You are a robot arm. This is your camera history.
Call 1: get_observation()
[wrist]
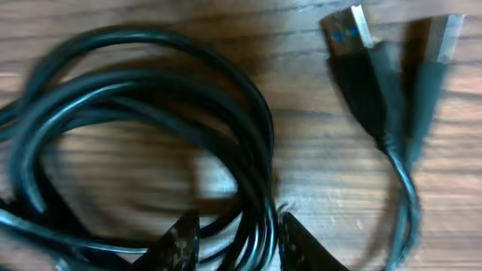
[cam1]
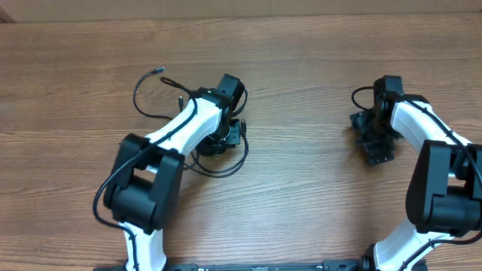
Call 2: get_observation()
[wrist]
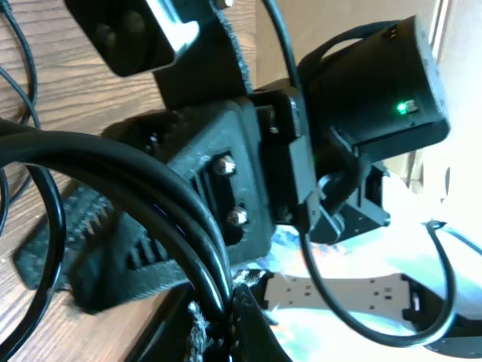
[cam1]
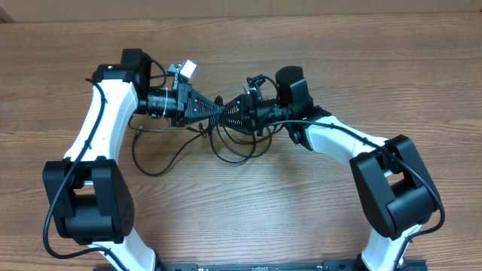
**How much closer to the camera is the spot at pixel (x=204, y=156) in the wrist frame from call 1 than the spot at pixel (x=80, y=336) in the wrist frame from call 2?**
23.9 cm

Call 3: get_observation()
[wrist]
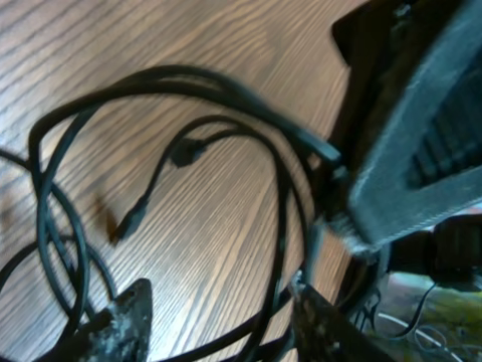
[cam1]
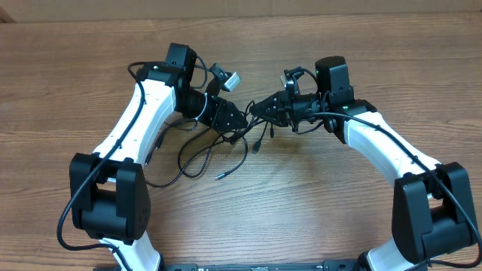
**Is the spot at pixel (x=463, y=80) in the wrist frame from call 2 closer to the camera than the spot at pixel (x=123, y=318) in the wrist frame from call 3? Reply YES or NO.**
NO

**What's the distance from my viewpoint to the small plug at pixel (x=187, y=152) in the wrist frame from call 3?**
27.6 cm

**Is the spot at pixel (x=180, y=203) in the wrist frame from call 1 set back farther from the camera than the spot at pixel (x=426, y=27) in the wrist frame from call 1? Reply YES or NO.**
YES

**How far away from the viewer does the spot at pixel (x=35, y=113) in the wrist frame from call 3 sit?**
19.4 cm

